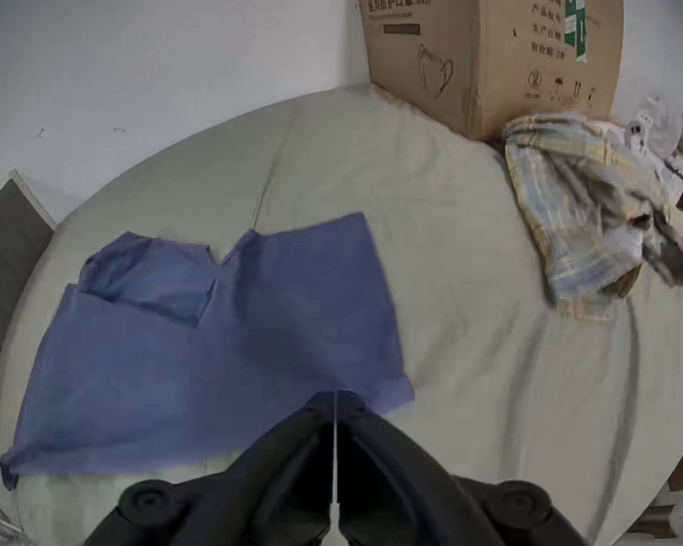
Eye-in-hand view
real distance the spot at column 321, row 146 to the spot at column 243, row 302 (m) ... 0.345
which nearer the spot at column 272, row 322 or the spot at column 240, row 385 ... spot at column 240, row 385
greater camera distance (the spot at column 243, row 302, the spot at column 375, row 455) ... spot at column 243, row 302
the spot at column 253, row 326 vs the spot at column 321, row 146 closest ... spot at column 253, row 326
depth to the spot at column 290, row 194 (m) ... 0.376
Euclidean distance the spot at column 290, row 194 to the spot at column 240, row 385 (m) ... 0.273
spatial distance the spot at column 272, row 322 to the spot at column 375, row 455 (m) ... 0.195
